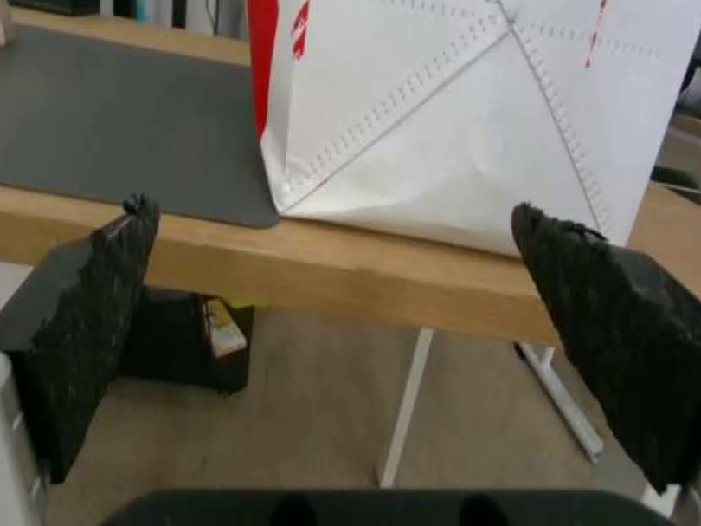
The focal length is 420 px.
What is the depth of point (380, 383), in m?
1.41
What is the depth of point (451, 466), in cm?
118.4
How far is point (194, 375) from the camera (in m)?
1.21
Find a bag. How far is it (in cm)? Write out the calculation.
Pixel: (463, 61)
Edge pixels: (254, 77), (681, 77)
Size in the image = 681 − 254 = 427 px
Actual size ≈ 22.2 cm
Depth = focal length × actual size / size in the image = 420 × 22.2 / 427 = 21.8 cm
